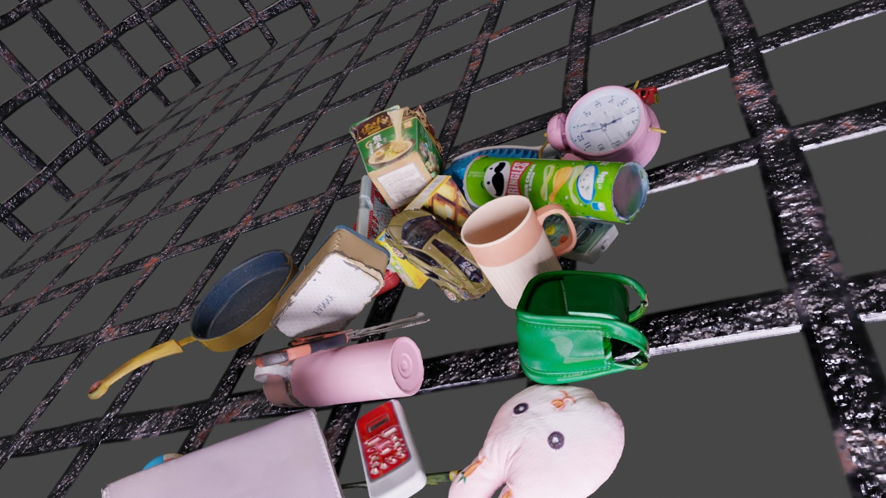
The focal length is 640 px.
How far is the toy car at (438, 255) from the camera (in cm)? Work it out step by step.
Edge pixels: (392, 217), (486, 293)
Real size parallel to the image plane ≈ 15.0 cm
Apparent size = √((486 - 392)² + (293 - 217)²) = 121 px
Depth = focal length × real size / apparent size = 640 × 15.0 / 121 = 79.3 cm
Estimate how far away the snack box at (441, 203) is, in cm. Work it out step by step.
Edge pixels: (462, 195), (390, 269)
Real size parallel to the image plane ≈ 14.1 cm
Apparent size = √((462 - 390)² + (269 - 195)²) = 103 px
Depth = focal length × real size / apparent size = 640 × 14.1 / 103 = 87.6 cm
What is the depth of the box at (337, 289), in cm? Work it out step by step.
Edge pixels: (372, 241), (291, 338)
Real size parallel to the image plane ≈ 16.3 cm
Apparent size = √((372 - 291)² + (338 - 241)²) = 126 px
Depth = focal length × real size / apparent size = 640 × 16.3 / 126 = 82.8 cm
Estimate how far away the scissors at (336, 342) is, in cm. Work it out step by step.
Edge pixels: (243, 364), (424, 314)
Real size parallel to the image plane ≈ 22.1 cm
Apparent size = √((424 - 243)² + (364 - 314)²) = 188 px
Depth = focal length × real size / apparent size = 640 × 22.1 / 188 = 75.2 cm
